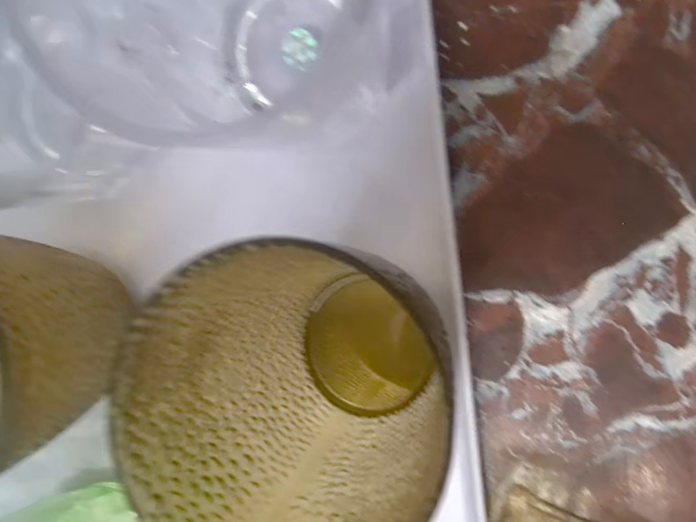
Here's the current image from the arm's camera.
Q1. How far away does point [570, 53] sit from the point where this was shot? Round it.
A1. From where the picture was taken, point [570, 53] is about 21 cm away.

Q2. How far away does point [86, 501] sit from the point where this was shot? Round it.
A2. From where the picture was taken, point [86, 501] is about 23 cm away.

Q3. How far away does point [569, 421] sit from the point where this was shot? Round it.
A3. From where the picture was taken, point [569, 421] is about 21 cm away.

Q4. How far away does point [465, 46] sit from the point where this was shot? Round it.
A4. From where the picture was taken, point [465, 46] is about 22 cm away.

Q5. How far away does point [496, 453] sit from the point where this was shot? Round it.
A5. From where the picture was taken, point [496, 453] is about 22 cm away.

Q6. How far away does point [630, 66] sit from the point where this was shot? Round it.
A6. From where the picture was taken, point [630, 66] is about 20 cm away.

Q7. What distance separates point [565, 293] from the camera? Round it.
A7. From the look of it, point [565, 293] is 21 cm from the camera.

